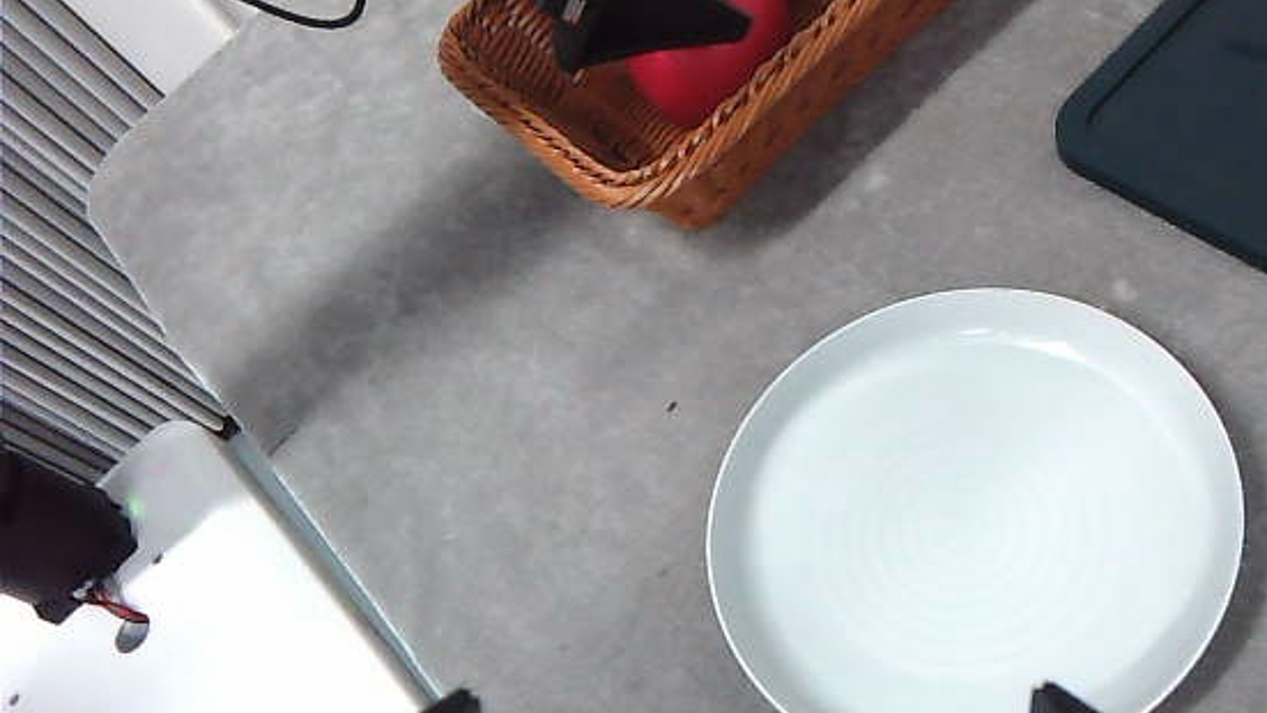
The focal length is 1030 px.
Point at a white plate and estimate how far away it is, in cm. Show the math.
Pixel: (978, 525)
Endpoints: (725, 640), (1222, 421)
Apparent span = √((1222 − 725)² + (640 − 421)²) = 543 px
Real span ≈ 18.7 cm
Distance = focal length × real span ÷ apparent span = 1030 × 18.7 ÷ 543 = 35.5 cm
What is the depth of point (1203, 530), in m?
0.346
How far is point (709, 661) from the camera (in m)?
0.394
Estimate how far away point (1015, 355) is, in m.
0.399
